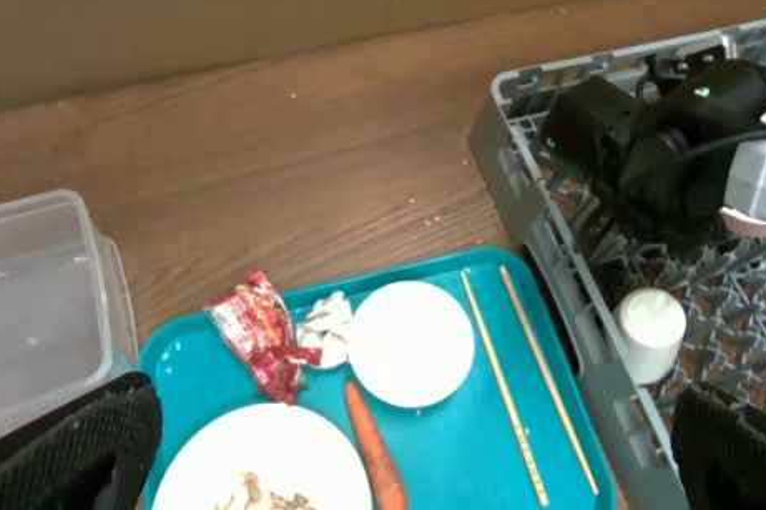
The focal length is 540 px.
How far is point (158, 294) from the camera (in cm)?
55.9
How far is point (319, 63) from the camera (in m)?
0.719
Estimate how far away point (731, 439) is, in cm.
7.9
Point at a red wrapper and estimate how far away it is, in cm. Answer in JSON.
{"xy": [265, 338], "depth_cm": 52.3}
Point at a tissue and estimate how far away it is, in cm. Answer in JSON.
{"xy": [326, 324], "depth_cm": 52.6}
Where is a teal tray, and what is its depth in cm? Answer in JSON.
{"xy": [451, 444], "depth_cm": 51.9}
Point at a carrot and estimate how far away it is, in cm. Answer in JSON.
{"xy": [379, 452], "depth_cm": 49.2}
